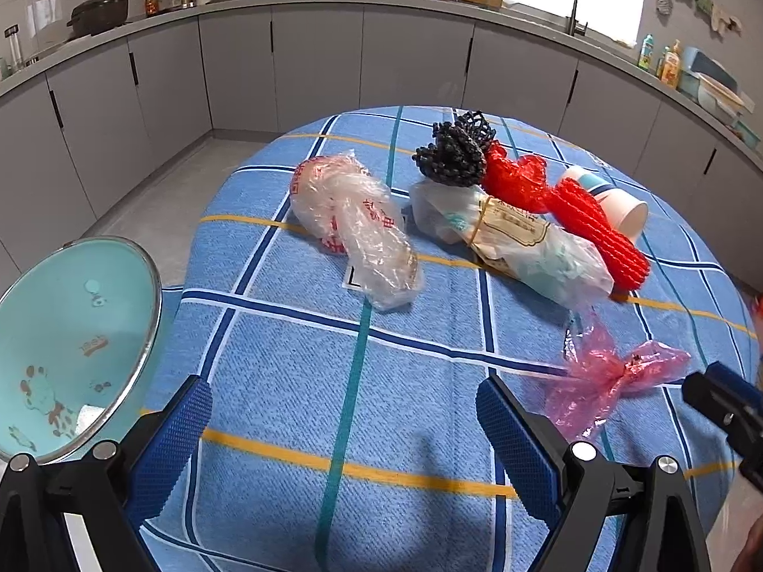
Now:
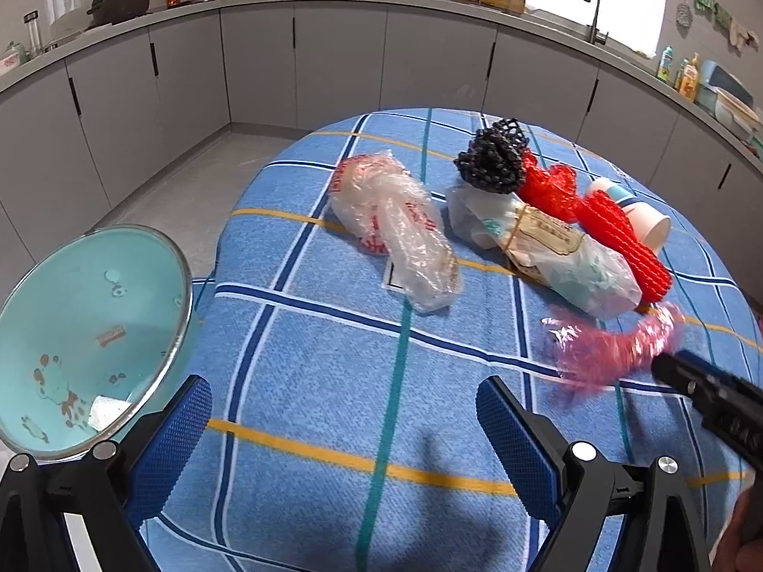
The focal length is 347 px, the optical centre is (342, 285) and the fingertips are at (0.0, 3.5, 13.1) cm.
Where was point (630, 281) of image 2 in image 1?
[600, 269]
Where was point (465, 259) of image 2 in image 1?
[430, 255]
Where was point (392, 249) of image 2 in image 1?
[350, 249]
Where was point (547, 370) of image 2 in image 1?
[515, 364]
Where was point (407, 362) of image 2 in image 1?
[365, 361]
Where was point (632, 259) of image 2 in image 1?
[606, 247]
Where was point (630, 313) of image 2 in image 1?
[607, 302]
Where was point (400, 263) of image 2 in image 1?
[358, 262]
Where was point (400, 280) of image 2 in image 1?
[359, 278]
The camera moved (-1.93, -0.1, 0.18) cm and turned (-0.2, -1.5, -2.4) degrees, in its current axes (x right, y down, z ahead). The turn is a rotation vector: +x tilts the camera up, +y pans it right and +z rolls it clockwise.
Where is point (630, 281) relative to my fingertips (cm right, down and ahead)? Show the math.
Same point in image 1: (600, 269)
Lens distortion: too large to triangulate
Estimated depth ≈ 16.6 cm
Right of the camera ≈ 18.5 cm
Down from the camera ≈ -0.3 cm
Offset = (right, down, depth) - fingertips = (18.5, -0.3, 16.6) - (0.0, 3.5, 13.1) = (18.5, -3.8, 3.5) cm
Between the fingers? no
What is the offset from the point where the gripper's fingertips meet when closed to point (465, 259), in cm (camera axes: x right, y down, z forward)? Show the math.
Same point in image 1: (430, 255)
Lens distortion: too large to triangulate
Estimated depth ≈ 24.6 cm
Right of the camera ≈ 9.1 cm
Down from the camera ≈ -2.0 cm
Offset = (right, down, depth) - fingertips = (9.1, -2.0, 24.6) - (0.0, 3.5, 13.1) = (9.1, -5.5, 11.5) cm
Between the fingers? no
